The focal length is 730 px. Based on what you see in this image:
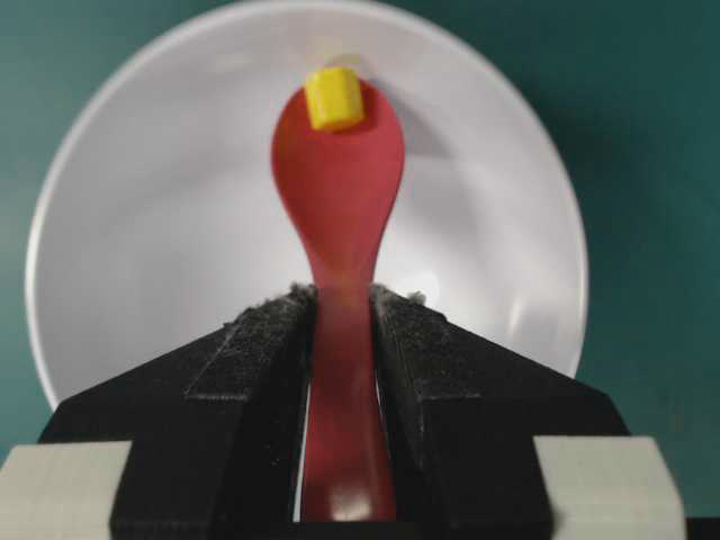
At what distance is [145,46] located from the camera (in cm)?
27.4

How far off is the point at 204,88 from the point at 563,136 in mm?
127

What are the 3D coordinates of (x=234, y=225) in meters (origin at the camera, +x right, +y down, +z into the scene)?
(-0.042, -0.019, 0.254)

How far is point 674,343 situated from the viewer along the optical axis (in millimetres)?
255

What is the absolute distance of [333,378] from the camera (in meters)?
0.152

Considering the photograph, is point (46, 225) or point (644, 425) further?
point (644, 425)

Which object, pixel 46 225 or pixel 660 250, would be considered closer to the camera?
pixel 46 225

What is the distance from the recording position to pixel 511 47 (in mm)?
262

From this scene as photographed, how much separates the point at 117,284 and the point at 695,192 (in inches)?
7.81

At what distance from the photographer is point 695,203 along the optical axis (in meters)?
0.255

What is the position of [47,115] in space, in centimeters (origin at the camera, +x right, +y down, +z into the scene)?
(-11.9, -6.4, 28.2)

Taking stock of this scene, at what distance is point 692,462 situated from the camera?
0.833 feet

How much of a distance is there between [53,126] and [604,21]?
0.208m

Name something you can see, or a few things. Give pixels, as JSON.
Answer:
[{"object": "spoon", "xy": [339, 191]}]

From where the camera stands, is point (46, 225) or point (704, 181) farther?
point (704, 181)

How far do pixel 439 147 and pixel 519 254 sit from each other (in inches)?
1.60

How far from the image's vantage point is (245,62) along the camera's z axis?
0.686 feet

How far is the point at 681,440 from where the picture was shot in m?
0.254
